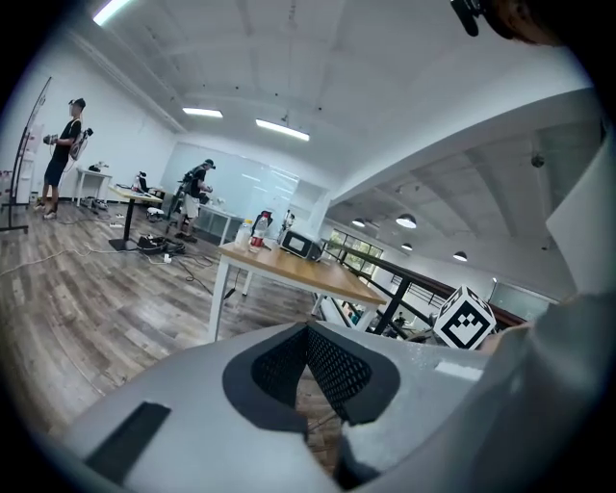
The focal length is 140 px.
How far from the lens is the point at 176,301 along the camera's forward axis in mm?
1029

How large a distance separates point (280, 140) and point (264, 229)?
426.0 centimetres

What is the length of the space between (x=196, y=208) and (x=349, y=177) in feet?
11.274

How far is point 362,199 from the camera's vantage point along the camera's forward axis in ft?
20.374

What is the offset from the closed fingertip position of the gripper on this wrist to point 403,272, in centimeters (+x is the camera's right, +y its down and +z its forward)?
(74.0, 14.3, 90.4)

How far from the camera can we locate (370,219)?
6.562 meters

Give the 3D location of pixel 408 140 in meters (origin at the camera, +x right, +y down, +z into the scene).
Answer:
(1.199, -1.296, 1.297)

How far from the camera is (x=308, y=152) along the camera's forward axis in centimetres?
384.8

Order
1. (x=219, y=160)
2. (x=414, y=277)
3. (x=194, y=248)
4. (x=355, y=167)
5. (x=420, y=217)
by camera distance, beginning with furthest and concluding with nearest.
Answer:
(x=420, y=217)
(x=219, y=160)
(x=355, y=167)
(x=194, y=248)
(x=414, y=277)

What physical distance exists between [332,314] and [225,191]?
13.731ft

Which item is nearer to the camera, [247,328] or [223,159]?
[247,328]

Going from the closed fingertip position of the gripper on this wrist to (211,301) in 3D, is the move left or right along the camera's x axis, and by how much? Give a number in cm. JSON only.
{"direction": "left", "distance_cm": 101.4}

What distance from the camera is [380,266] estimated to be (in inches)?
52.77

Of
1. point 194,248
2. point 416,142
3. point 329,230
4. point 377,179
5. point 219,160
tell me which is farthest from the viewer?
point 329,230

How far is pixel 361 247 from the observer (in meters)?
7.247

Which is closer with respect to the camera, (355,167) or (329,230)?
(355,167)

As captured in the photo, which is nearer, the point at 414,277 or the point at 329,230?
the point at 414,277

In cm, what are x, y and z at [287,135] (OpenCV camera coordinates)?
(-62.9, -337.0, 367.7)

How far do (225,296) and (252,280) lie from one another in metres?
0.785

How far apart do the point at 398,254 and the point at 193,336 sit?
350.15 inches

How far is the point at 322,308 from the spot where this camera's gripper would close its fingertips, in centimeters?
209.6

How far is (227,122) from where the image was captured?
3.388 metres

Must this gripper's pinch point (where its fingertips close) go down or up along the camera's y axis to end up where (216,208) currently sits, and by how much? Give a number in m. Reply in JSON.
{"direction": "up", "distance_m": 1.031}

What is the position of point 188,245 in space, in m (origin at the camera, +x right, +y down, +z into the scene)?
(-2.331, -0.058, 2.352)

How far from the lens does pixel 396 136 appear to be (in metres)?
1.604

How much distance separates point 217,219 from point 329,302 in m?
3.835

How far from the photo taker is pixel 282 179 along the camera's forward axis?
3.981 meters
